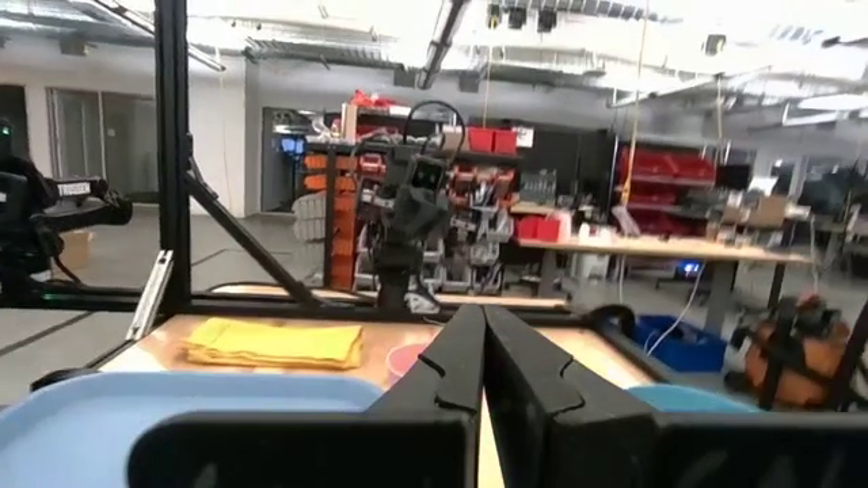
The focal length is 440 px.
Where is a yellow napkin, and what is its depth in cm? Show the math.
Location: (233, 343)
Opposite edges: (186, 340), (360, 347)
Apparent span = √((360 − 186)² + (347 − 340)²) = 174 px
Physical span ≈ 23.2 cm
Distance = focal length × physical span / apparent span = 440 × 23.2 / 174 = 58.7 cm
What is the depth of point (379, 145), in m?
2.32
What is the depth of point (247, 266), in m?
3.53
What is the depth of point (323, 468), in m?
0.04
